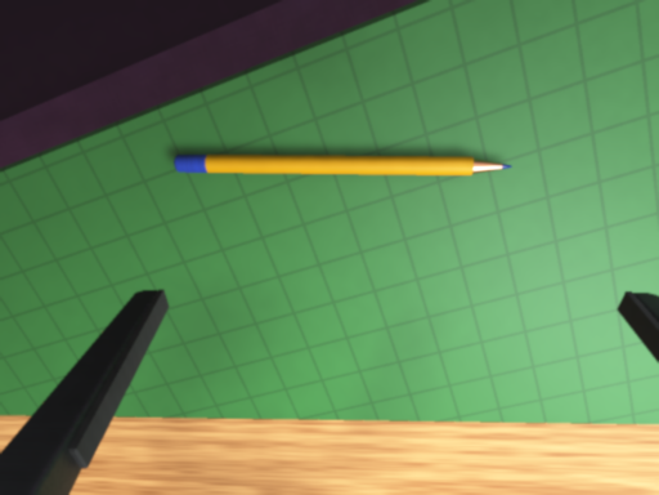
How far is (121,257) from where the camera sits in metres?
0.207

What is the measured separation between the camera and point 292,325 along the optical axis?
0.696 ft

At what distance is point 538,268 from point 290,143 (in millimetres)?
124

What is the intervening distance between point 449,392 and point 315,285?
0.090 m

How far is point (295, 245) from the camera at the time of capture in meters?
0.197

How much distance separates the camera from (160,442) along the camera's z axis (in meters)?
0.247

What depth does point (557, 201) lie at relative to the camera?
0.591 feet

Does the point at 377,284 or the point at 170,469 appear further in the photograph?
the point at 170,469

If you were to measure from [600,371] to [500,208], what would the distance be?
3.95 inches

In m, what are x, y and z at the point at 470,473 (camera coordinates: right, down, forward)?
(0.079, 0.126, 0.236)

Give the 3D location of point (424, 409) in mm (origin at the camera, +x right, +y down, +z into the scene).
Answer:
(50, 85, 223)

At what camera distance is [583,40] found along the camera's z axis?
0.159m

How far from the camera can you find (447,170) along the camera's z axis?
17.2 cm

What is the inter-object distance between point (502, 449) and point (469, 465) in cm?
2.1

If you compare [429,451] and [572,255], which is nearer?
[572,255]

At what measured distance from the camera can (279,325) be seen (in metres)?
0.213

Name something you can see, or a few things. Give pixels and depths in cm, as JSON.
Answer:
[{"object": "pen", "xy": [335, 164], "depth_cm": 17.5}]

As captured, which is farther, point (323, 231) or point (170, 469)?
point (170, 469)
